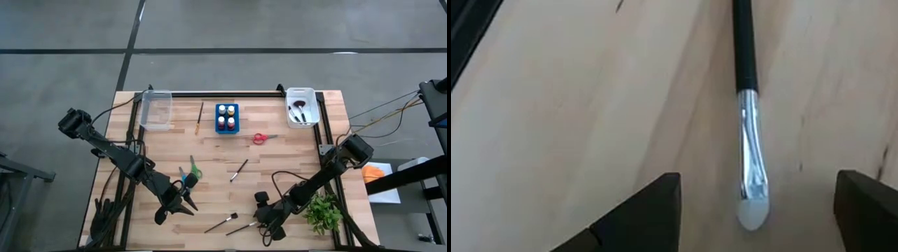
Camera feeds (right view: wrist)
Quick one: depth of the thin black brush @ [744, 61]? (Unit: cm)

11.5cm

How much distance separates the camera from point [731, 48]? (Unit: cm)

12.0cm

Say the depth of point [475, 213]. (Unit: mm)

124mm

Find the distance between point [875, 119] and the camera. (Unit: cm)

10.4cm

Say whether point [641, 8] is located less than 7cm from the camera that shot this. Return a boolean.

false

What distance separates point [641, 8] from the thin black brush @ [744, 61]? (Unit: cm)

3.8cm

